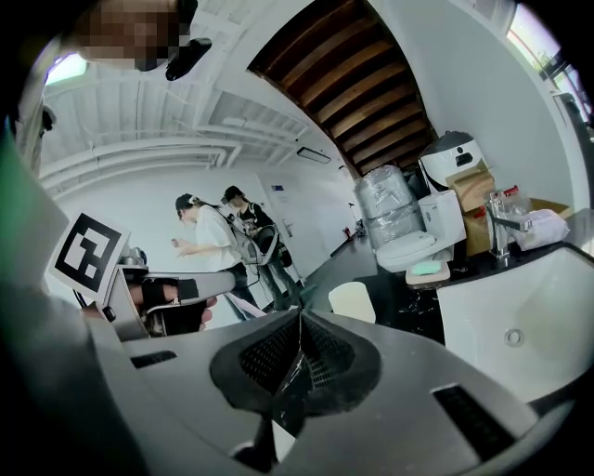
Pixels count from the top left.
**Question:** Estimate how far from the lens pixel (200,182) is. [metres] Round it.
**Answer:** Around 1.63 m.

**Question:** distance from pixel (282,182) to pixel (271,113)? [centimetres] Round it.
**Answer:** Around 129 cm.

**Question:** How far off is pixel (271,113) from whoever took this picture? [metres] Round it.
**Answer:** Around 1.65 m.

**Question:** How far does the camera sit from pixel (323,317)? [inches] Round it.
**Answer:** Around 3 in.

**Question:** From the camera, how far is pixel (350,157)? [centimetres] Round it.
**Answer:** Around 195 cm.

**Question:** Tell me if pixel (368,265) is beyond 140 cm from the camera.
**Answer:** Yes.

